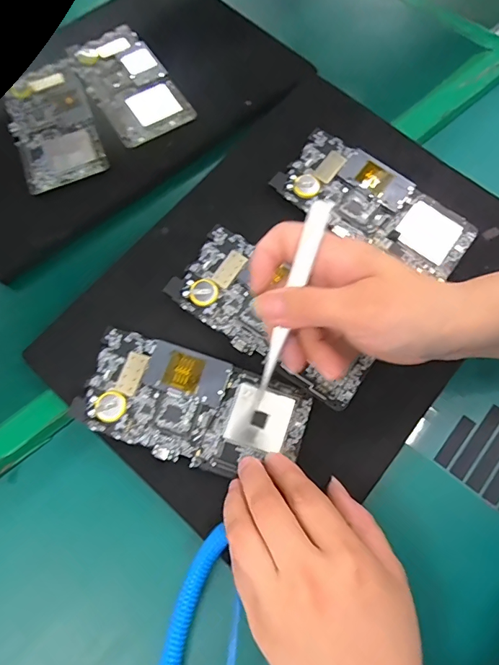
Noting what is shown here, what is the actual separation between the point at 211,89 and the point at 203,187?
10.6 cm

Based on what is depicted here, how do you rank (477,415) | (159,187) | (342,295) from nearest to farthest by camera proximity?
(342,295)
(477,415)
(159,187)

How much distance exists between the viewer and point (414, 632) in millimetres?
211

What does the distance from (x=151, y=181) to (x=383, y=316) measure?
26.2 cm

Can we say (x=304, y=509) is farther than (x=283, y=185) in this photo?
No

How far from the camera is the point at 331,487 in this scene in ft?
0.882

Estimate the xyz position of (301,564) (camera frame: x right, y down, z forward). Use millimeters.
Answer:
(25, 114, 209)

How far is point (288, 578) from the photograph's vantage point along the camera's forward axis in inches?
8.21

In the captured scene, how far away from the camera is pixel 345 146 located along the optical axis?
354mm

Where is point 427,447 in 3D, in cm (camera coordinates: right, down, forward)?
(12.6, 8.1, 30.1)

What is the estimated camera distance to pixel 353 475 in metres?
0.287

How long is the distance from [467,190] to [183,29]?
0.318 meters

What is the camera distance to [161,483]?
0.293 metres

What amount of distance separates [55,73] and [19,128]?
70 mm

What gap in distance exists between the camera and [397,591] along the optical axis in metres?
0.219

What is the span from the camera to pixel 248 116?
15.37 inches

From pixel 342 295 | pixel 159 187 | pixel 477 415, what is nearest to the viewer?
pixel 342 295

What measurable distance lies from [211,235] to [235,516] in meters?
0.203

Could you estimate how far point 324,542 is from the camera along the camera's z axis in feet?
0.716

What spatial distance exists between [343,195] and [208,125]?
14.7cm

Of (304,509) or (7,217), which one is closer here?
(304,509)

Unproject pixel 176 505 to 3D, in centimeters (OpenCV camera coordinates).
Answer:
(-5.0, 11.7, 28.9)

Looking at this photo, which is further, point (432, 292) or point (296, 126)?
point (296, 126)
